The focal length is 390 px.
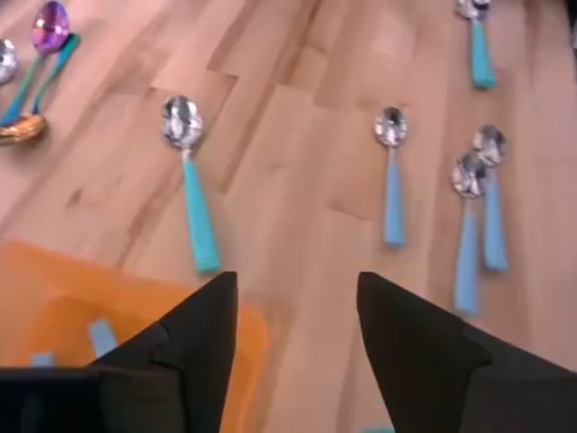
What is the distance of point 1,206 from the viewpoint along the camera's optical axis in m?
0.32

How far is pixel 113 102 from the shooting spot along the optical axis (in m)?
0.40

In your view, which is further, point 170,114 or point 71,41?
point 71,41

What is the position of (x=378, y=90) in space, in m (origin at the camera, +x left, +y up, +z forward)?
(-0.096, 0.135, 0.427)

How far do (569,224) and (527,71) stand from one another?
206mm

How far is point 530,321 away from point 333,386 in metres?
0.16

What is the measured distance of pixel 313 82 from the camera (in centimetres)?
43.0

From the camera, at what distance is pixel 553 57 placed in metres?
0.47

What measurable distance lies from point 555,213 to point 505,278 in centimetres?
8.8

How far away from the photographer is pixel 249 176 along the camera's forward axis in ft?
1.17

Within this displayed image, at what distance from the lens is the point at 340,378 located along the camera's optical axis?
26.6cm

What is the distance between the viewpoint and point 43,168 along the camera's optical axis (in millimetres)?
348

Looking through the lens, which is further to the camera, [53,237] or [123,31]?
[123,31]

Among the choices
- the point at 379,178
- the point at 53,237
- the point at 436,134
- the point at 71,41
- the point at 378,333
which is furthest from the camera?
the point at 71,41

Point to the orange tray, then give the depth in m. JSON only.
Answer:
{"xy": [55, 314], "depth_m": 0.276}

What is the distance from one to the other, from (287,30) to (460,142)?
9.71 inches

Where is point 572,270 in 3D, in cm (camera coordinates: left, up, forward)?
(-22.5, -4.3, 32.1)

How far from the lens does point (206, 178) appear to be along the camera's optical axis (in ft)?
1.15
